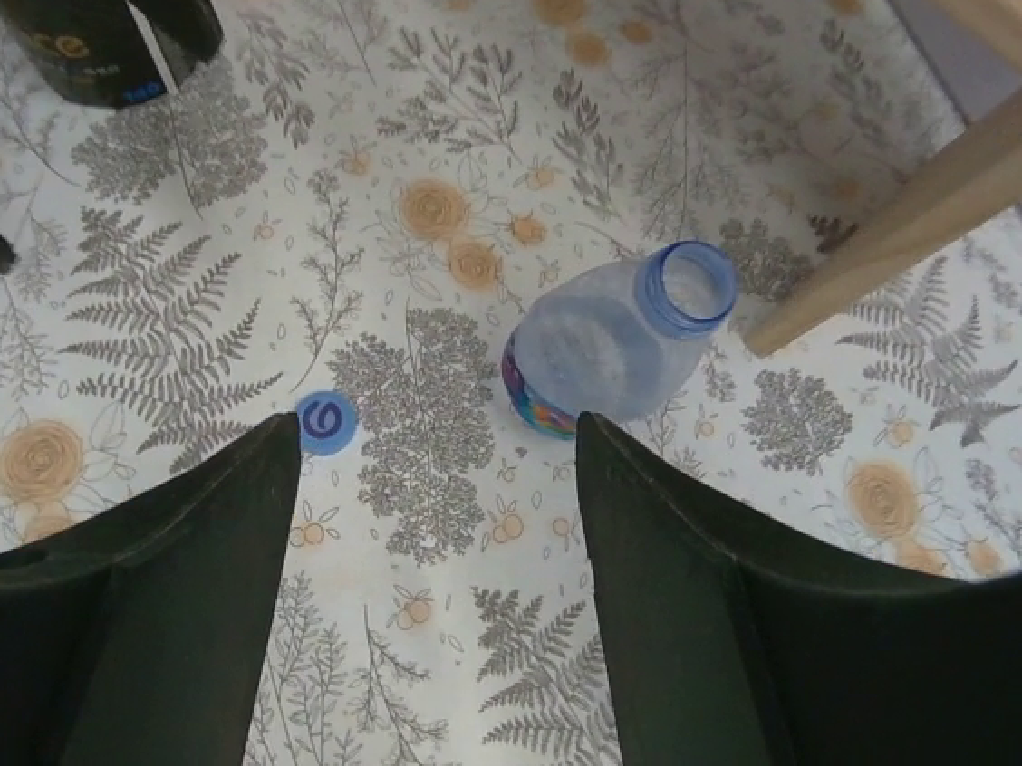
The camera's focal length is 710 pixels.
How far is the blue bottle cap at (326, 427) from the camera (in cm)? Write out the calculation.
Actual span ≈ 3.1 cm
Edges: (326, 392), (326, 455)
Span in pixels = 455 - 392 = 63 px
Distance = focal length · actual span / span in pixels = 710 · 3.1 / 63 = 34.9 cm
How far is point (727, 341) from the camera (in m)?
0.40
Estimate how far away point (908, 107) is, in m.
0.47
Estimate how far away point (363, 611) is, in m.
0.33
